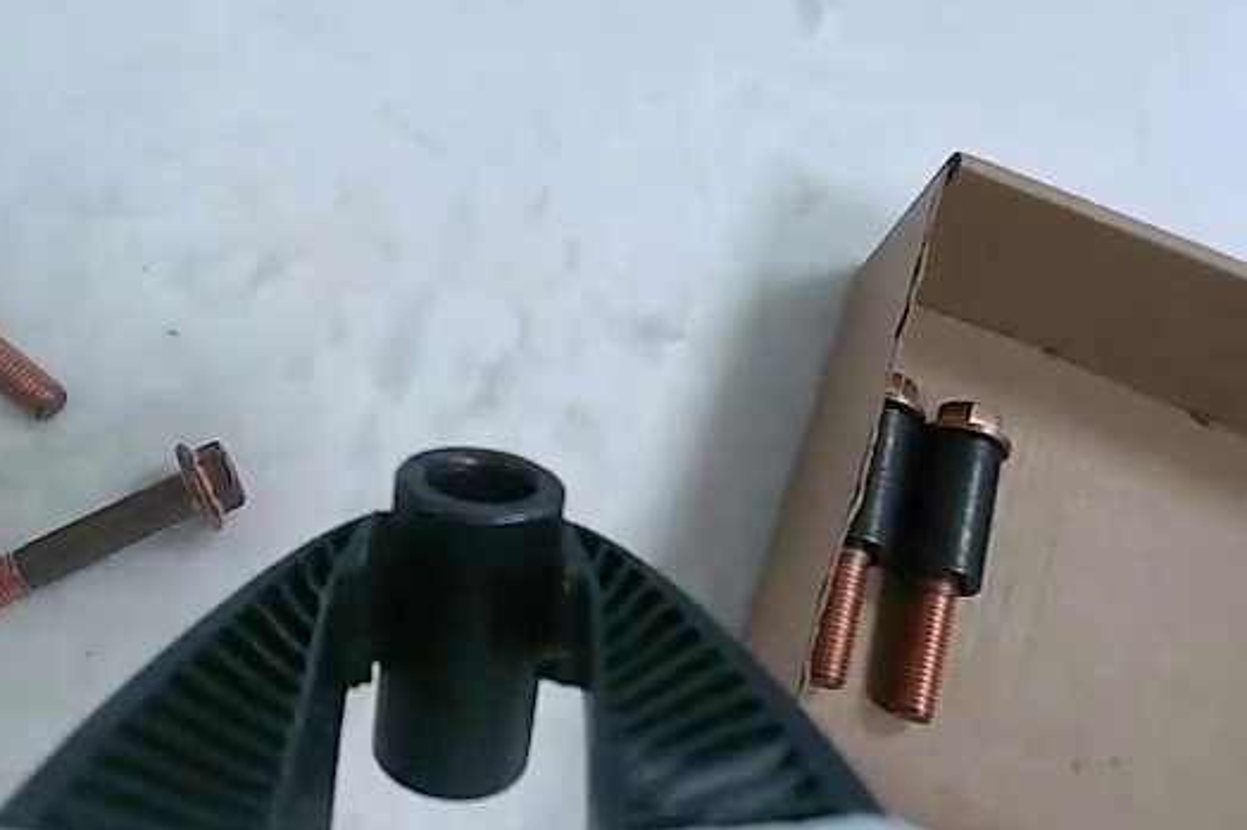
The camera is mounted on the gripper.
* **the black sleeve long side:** 42mm
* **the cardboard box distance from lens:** 269mm
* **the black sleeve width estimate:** 21mm
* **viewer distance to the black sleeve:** 120mm
